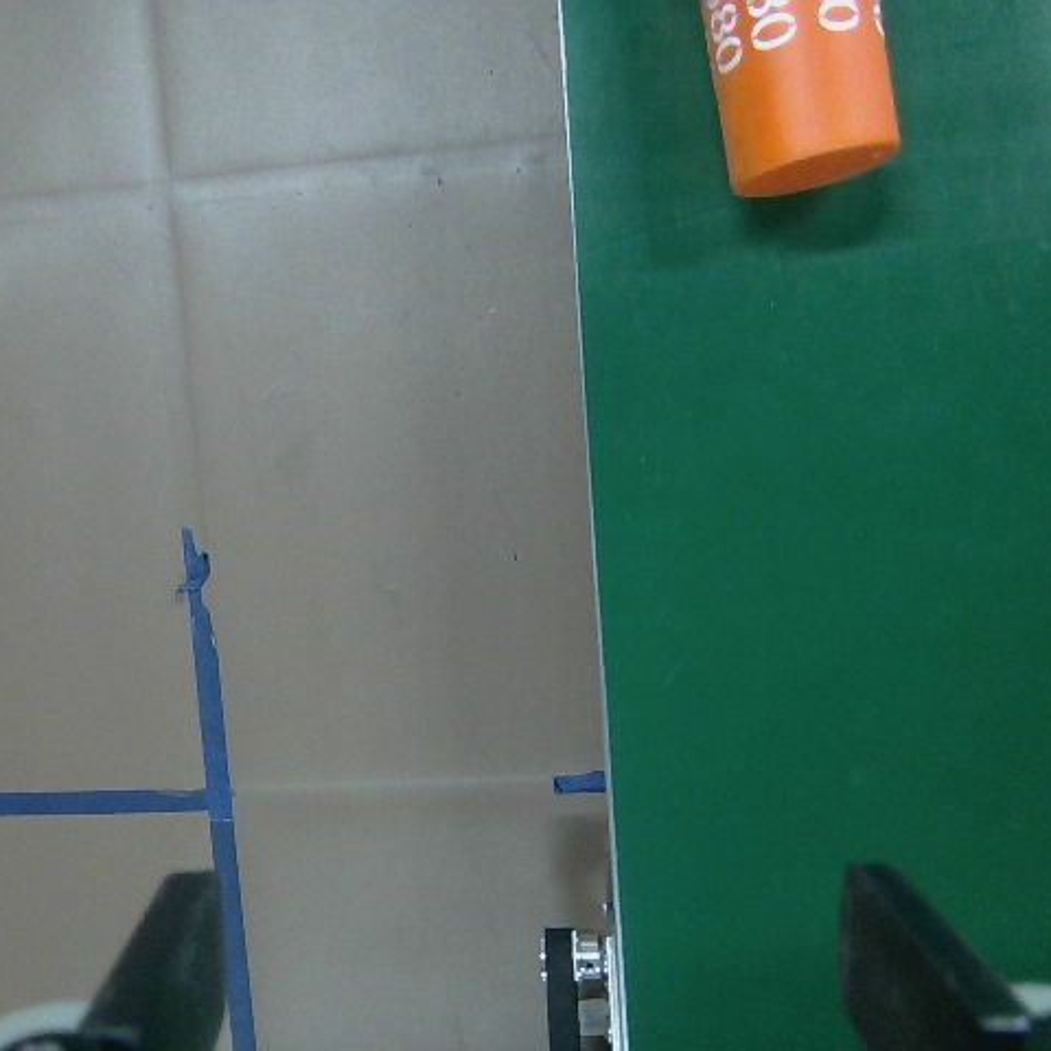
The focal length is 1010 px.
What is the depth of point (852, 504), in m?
0.308
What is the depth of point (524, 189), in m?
0.381
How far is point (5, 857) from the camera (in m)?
0.433
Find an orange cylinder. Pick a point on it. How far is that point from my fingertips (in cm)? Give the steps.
Where the fingertips would meet: at (528, 899), depth ≈ 16.0 cm
Orange cylinder: at (800, 66), depth ≈ 26.4 cm
Ahead = object depth - fingertip depth = 26.4 - 16.0 = 10.4 cm
Right of the fingertips ≈ 7.8 cm
Down from the fingertips ≈ -17.8 cm
Total distance = sqrt(ahead^2 + right^2 + down^2) = sqrt(10.4^2 + 7.8^2 + (-17.8)^2) = 22.0 cm
